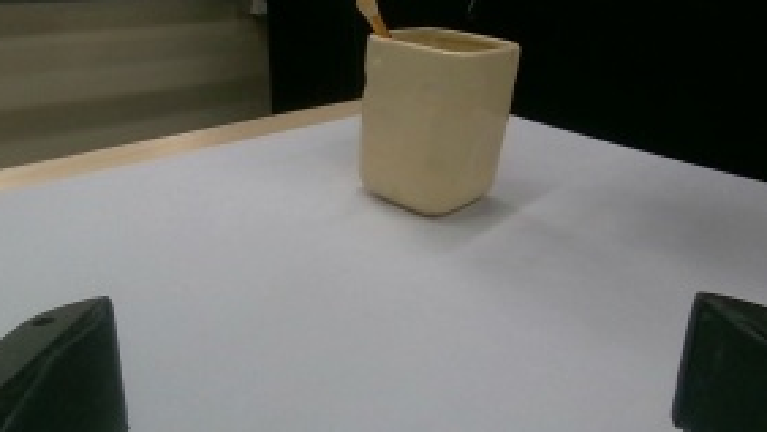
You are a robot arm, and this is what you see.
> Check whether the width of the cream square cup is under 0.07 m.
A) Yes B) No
B) No
